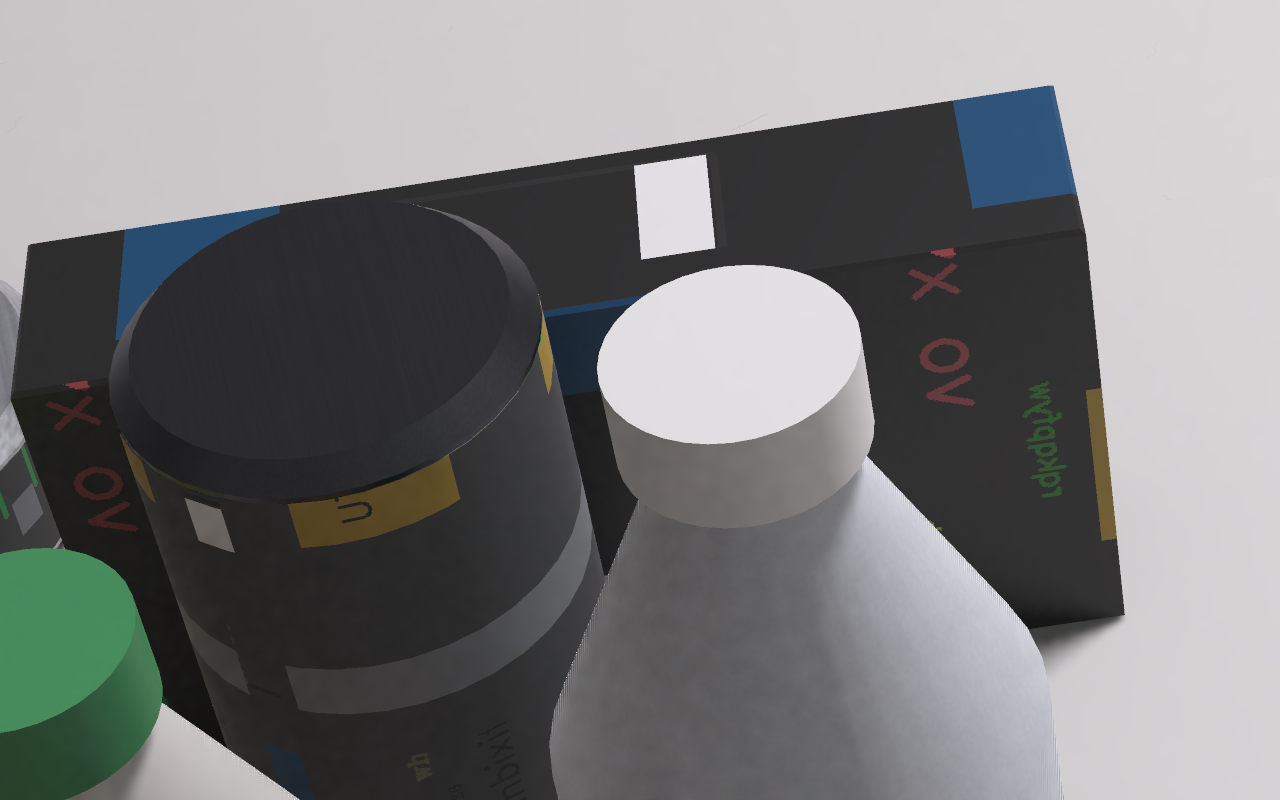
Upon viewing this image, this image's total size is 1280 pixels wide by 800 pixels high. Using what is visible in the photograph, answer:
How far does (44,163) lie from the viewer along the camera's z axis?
0.81 m

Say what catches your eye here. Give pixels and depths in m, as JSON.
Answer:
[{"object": "can", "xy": [365, 499], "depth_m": 0.538}]

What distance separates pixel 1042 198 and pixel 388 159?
0.22 meters

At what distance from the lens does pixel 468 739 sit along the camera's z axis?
57.4cm

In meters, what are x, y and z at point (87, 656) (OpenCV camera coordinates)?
(-0.064, 0.030, 0.433)

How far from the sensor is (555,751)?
18.15 inches

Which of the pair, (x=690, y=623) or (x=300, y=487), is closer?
(x=690, y=623)

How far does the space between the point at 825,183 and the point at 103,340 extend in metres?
0.12

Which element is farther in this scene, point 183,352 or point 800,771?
point 183,352

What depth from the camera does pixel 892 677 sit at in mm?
434

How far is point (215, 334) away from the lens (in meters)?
0.56

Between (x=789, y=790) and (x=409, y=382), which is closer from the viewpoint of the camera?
(x=789, y=790)

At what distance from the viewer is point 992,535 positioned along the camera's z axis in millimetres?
642

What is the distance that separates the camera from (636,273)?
607 millimetres

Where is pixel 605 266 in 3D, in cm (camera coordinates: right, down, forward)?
(-0.6, -2.2, 61.0)

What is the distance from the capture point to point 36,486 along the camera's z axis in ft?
2.29

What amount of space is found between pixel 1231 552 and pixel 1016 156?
94 mm
